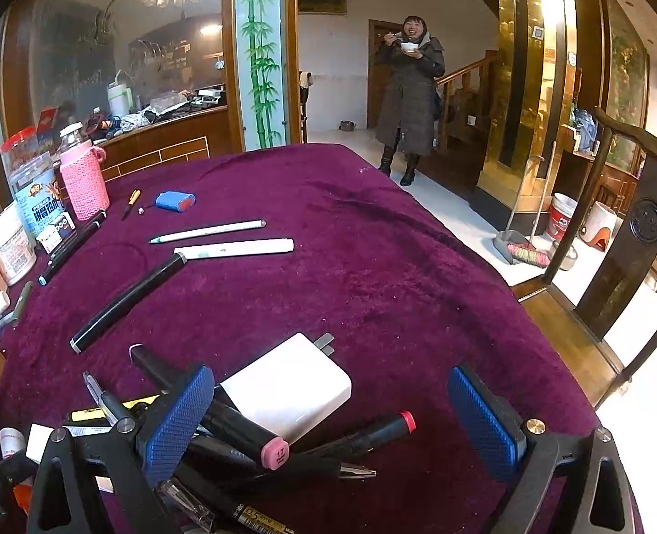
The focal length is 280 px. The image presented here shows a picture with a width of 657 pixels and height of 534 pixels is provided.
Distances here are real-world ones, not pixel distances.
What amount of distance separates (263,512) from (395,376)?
11.4cm

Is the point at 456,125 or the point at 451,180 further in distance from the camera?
the point at 456,125

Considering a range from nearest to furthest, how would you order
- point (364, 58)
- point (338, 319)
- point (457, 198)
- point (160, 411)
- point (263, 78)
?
1. point (160, 411)
2. point (338, 319)
3. point (263, 78)
4. point (457, 198)
5. point (364, 58)

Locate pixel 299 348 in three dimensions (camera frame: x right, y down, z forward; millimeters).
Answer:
(-16, 45, 153)

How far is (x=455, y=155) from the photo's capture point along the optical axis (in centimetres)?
259.6

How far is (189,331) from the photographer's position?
196 millimetres

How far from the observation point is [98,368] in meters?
0.159

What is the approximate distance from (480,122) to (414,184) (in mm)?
1297

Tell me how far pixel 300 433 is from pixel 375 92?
4989 mm

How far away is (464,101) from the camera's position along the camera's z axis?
263.0cm

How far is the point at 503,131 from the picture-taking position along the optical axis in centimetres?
153.8

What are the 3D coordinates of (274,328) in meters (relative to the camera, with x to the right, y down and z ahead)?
(-0.039, 0.045, 0.200)

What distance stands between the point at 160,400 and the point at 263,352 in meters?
0.109

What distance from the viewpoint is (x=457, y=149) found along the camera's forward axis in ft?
8.658

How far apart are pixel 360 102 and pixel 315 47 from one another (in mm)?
1211

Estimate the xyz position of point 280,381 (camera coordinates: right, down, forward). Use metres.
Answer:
(-0.025, 0.059, 0.136)

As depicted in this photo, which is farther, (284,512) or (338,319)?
(338,319)

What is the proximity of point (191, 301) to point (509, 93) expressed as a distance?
2.150 metres

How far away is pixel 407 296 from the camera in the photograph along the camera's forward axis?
0.223m

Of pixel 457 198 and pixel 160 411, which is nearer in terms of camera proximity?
pixel 160 411

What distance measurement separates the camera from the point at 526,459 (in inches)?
1.91

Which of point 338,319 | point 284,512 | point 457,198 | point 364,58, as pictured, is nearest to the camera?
point 284,512

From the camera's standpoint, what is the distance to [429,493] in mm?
104
